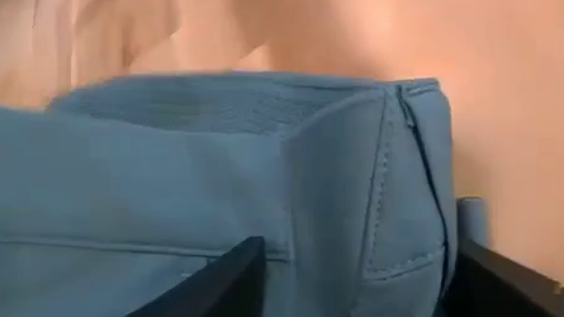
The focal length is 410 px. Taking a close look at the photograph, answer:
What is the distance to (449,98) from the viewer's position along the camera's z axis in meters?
0.116

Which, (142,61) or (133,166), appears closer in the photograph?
(133,166)

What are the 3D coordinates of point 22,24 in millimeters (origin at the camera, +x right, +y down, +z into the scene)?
(-177, -91, 303)

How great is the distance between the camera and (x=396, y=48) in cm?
13.0

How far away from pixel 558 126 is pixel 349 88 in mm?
56

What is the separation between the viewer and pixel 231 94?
14.2 cm

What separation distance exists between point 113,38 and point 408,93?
17.9 cm

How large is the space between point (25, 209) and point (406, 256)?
134 mm

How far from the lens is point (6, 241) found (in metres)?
0.152

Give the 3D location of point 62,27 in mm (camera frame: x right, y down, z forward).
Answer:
(-132, -79, 266)

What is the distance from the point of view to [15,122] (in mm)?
169

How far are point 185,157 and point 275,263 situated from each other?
0.162 ft

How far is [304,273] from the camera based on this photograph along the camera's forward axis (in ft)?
0.370

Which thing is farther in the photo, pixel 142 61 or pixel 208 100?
pixel 142 61

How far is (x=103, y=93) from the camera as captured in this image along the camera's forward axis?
172 mm

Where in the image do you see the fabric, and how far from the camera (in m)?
[389,208], 0.099 m

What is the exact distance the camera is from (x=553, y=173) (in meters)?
0.095
